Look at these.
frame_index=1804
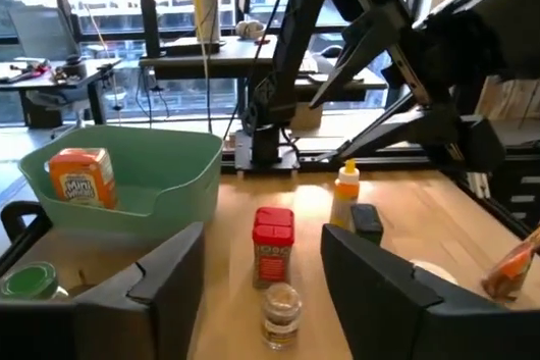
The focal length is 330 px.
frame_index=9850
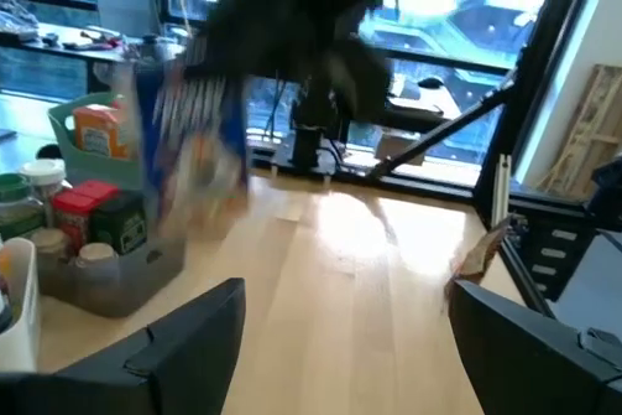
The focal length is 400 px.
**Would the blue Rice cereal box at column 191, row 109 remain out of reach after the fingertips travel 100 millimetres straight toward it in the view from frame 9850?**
Yes

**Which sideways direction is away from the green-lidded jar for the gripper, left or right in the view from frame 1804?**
Right

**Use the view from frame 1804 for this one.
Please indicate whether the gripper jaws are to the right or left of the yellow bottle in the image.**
Left

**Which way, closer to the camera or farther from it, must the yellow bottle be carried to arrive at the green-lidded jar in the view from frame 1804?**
Closer

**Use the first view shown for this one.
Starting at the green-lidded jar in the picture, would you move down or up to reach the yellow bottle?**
Up

